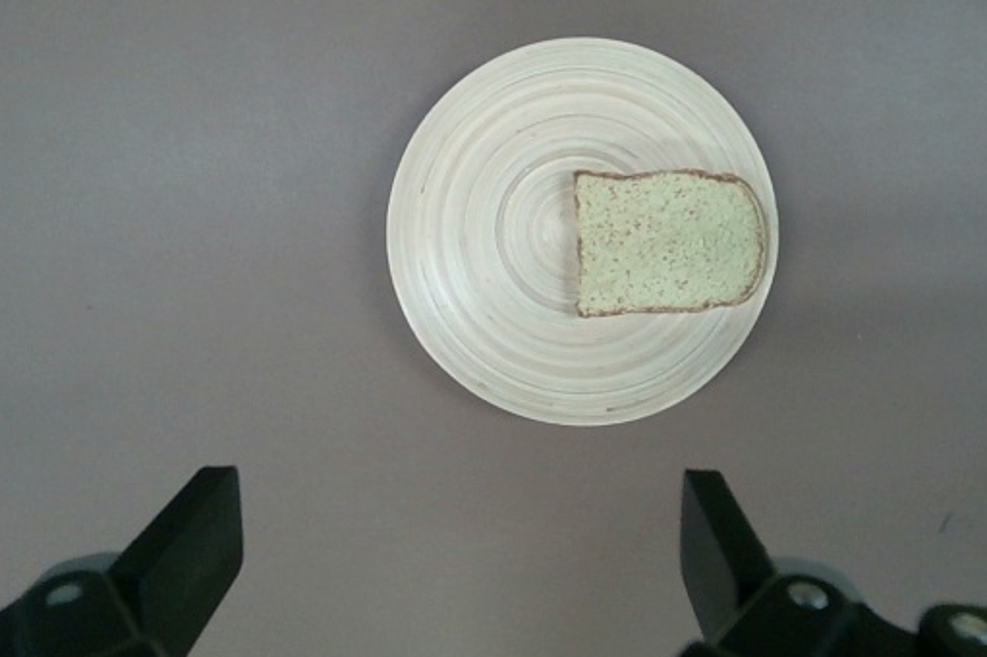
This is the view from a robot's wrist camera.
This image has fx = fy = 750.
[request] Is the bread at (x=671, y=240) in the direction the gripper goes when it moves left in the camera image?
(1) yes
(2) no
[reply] 2
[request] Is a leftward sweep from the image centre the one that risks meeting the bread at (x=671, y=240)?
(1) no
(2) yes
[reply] 1
